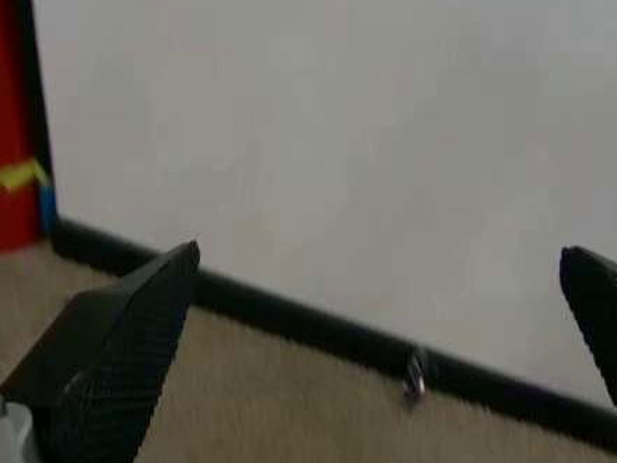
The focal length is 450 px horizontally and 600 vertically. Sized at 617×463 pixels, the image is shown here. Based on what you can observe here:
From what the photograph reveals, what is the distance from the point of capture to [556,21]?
1.399ft

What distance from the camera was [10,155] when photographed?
0.61m

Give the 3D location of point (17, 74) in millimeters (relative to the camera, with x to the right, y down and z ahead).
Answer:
(-356, -143, 589)

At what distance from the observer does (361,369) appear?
0.60 metres

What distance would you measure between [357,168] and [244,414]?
250 mm

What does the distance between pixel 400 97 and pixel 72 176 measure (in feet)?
1.40

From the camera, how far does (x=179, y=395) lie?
1.739 ft

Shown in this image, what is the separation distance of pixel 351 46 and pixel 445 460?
37.6 cm

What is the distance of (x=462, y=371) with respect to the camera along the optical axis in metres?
0.59

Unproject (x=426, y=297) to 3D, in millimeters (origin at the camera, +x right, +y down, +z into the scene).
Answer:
(150, 63, 564)

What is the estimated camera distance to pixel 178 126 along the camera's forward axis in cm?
55.2

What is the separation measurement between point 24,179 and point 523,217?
0.64 meters

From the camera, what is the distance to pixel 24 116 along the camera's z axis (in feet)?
2.00

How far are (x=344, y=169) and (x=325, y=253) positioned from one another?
0.09 meters

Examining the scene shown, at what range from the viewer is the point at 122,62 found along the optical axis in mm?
539

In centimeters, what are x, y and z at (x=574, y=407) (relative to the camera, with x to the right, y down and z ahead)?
(35.5, 17.6, 57.1)

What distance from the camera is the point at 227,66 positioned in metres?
0.51

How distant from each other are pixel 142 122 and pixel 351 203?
0.26 metres
